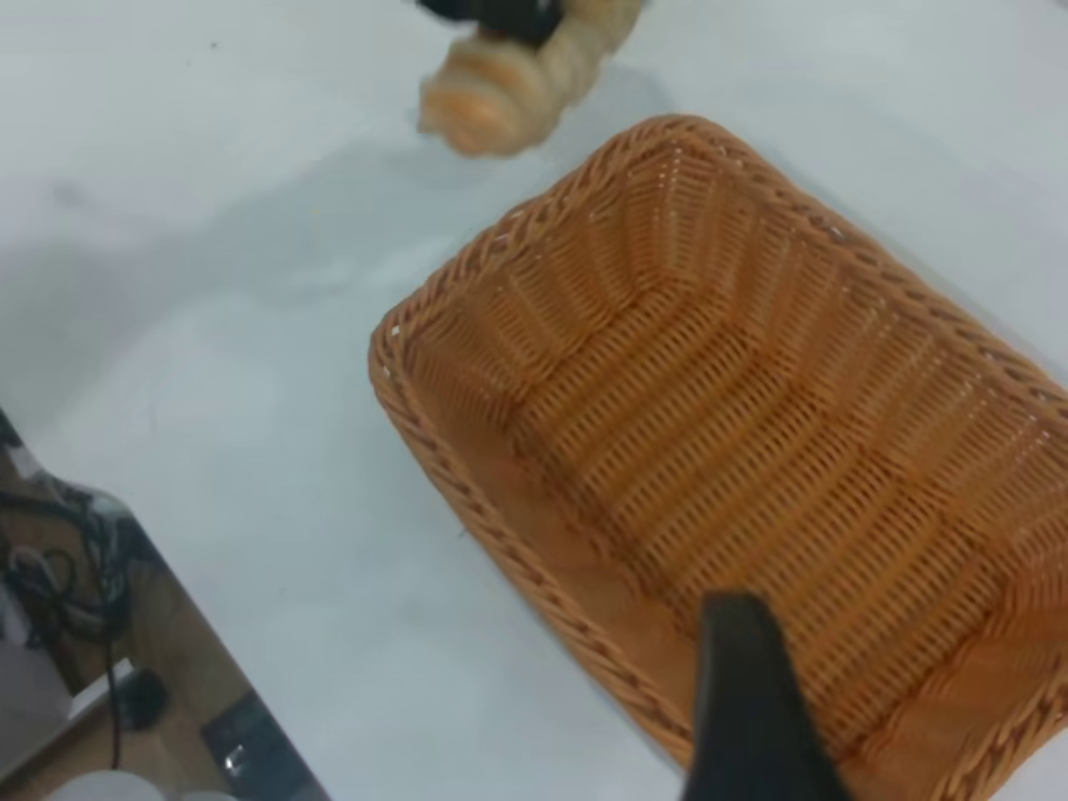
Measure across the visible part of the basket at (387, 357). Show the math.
True size ≈ 28.7 cm
Opposite edges: (521, 206), (1033, 753)
Size in the image = √((1033 - 521)² + (753 - 206)²) = 749 px
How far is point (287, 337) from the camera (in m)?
0.549
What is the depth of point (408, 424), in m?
0.417
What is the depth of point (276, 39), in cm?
63.7
